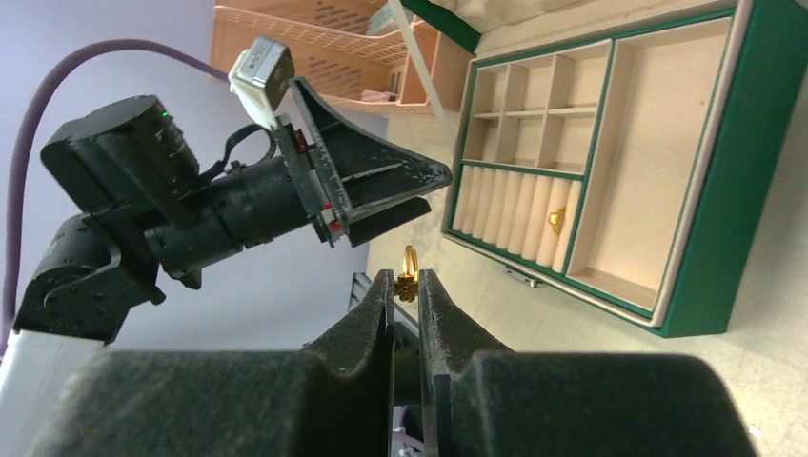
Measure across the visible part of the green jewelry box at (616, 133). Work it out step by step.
Physical size ≈ 23.5 cm
Edges: (466, 88), (769, 180)
Size in pixels = √((769 − 466)² + (180 − 88)²) = 317 px
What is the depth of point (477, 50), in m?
0.367
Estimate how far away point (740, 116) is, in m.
0.195
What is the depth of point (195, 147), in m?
0.612
